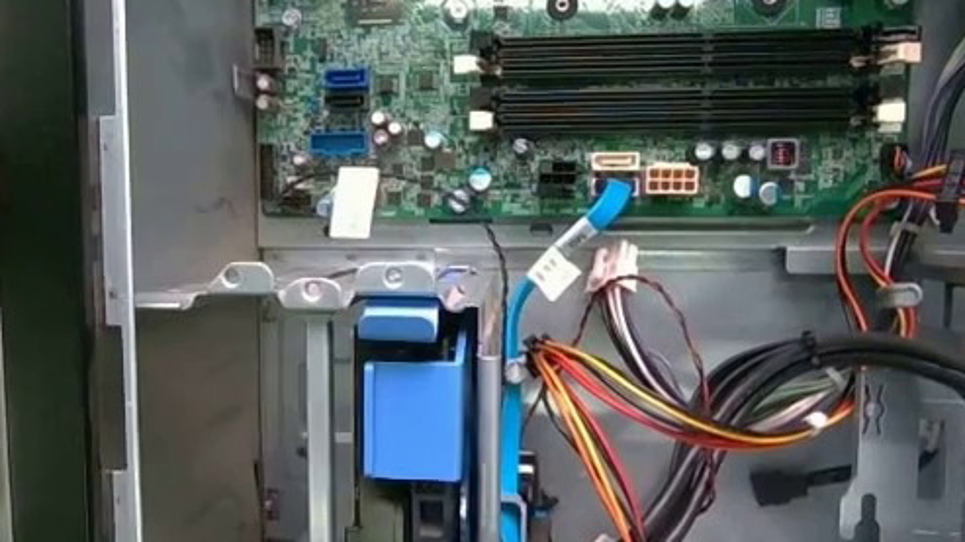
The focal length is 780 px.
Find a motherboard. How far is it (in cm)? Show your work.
Position in the image: (521, 6)
Endpoints: (257, 14), (913, 14)
Span in pixels = 913 - 257 = 656 px
Physical span ≈ 24.3 cm
Distance = focal length × physical span / span in pixels = 780 × 24.3 / 656 = 28.9 cm
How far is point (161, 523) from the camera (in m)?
0.23
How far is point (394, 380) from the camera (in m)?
0.17
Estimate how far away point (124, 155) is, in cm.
16.3
